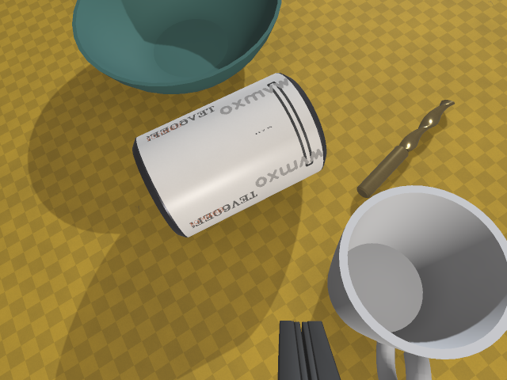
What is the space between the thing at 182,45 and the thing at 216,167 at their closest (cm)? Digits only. 2
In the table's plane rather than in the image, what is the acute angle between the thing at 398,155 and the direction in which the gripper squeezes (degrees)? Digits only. 45
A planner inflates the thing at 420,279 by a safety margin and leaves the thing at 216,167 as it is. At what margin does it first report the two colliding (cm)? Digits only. 5
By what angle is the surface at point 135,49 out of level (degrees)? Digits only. 36
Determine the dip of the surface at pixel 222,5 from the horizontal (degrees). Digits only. 36
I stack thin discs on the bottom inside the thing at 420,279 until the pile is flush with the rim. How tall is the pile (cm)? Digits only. 8
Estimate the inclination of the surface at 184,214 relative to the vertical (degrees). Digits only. 30
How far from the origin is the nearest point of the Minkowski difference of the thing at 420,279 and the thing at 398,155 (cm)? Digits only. 3
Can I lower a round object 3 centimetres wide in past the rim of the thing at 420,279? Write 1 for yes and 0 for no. 1
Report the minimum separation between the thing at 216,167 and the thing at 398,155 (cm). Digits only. 3
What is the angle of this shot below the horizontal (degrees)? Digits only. 67
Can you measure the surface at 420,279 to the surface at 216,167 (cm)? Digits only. 15
